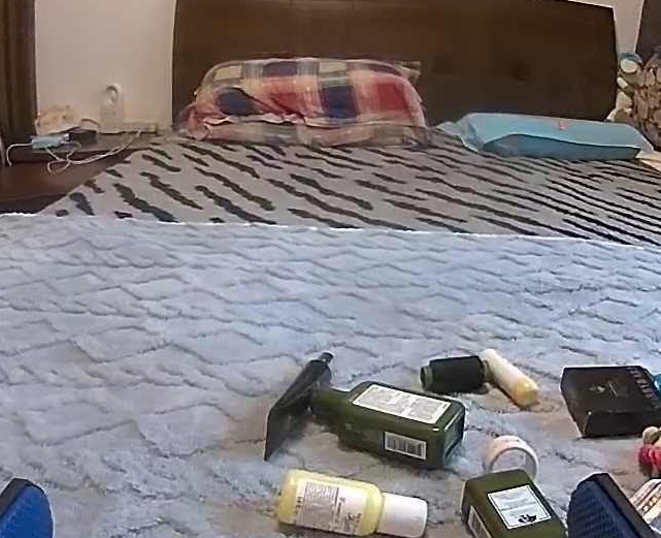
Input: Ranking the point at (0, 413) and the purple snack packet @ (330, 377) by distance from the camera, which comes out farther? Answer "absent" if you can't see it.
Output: absent
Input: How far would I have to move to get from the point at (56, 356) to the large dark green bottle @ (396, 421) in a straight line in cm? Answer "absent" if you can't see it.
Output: 28.9
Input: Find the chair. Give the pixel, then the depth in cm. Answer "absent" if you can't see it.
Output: absent
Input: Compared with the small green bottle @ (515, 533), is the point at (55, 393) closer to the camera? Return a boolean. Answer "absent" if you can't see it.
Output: False
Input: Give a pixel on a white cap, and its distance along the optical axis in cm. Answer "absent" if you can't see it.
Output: (404, 518), 31.6cm
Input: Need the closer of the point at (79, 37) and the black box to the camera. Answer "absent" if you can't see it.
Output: black box
